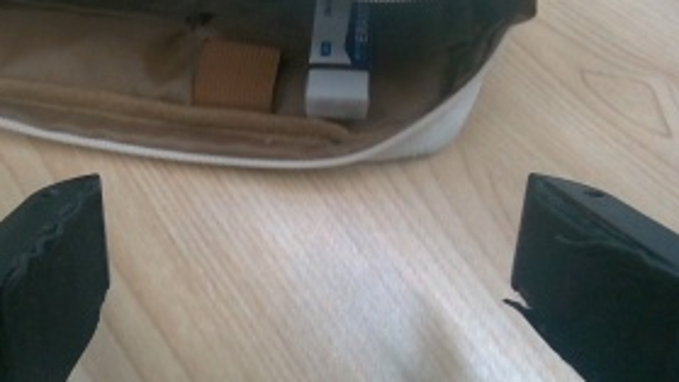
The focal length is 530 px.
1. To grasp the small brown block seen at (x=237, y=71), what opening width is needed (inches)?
About 1.0 inches across.
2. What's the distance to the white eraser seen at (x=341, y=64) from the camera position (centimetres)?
It's 15.7 centimetres away.
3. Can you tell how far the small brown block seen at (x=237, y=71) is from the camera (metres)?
I'd say 0.166 metres.
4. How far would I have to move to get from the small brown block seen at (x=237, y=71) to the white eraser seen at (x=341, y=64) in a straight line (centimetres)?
About 3.3 centimetres apart.
